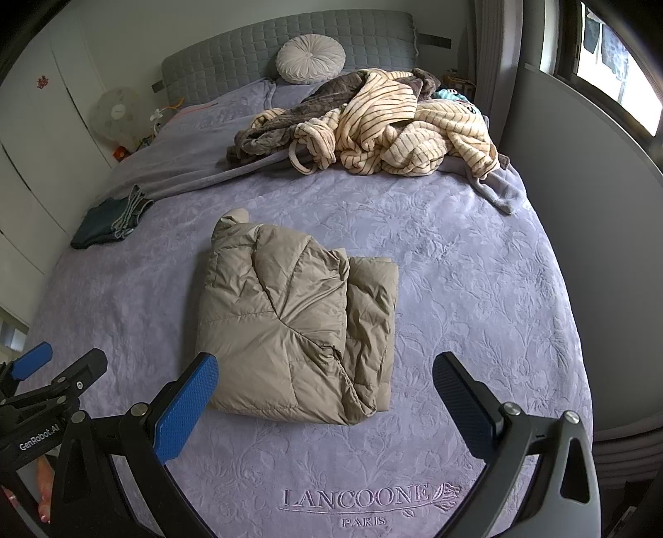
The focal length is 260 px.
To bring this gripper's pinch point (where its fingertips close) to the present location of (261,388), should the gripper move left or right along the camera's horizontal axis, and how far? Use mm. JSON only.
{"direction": "left", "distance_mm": 74}

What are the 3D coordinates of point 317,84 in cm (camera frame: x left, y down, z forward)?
(3.7, -102.3, 102.2)

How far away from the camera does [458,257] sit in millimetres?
444

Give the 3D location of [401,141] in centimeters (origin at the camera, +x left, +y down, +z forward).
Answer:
(-18.5, -33.9, 52.6)

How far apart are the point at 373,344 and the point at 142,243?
2.268 feet

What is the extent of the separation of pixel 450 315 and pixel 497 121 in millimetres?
1332

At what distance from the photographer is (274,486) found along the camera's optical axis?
274 millimetres

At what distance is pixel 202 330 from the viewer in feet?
1.115

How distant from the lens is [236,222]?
17.25 inches

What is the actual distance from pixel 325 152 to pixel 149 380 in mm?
640

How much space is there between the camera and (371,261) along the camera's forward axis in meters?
0.373

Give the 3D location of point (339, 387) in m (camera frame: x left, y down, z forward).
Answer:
(-0.018, 0.126, 0.286)

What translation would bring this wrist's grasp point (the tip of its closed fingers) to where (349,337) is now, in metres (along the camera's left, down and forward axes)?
(-0.032, 0.036, 0.199)

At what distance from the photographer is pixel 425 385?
345 mm

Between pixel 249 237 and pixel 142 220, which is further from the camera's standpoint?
pixel 142 220

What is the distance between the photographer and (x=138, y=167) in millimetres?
866

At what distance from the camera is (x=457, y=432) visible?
0.961ft

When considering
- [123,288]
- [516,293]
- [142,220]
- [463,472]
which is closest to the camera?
[463,472]

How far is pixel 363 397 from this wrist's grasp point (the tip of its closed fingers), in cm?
17.8

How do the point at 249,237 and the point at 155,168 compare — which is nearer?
the point at 249,237

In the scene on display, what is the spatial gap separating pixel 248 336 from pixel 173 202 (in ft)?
2.091

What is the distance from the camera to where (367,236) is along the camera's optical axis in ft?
1.649

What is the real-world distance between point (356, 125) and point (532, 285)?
53.4 cm

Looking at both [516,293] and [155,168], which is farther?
[155,168]

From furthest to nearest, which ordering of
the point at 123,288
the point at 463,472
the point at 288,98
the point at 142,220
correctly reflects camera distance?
1. the point at 288,98
2. the point at 142,220
3. the point at 123,288
4. the point at 463,472

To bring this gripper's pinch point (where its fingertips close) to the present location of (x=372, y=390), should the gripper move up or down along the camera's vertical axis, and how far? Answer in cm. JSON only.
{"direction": "down", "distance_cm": 8.9}

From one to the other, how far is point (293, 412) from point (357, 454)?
5.11 inches
